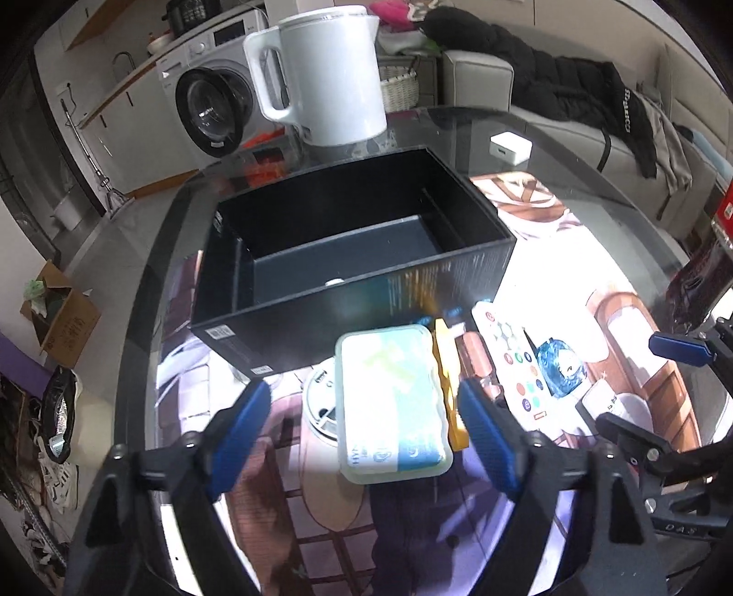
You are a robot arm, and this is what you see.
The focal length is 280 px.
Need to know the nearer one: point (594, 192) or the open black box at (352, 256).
the open black box at (352, 256)
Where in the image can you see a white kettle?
(320, 74)
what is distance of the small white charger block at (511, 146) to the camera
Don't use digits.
twenty-nine centimetres
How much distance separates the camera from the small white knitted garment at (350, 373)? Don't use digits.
no small white knitted garment in this image
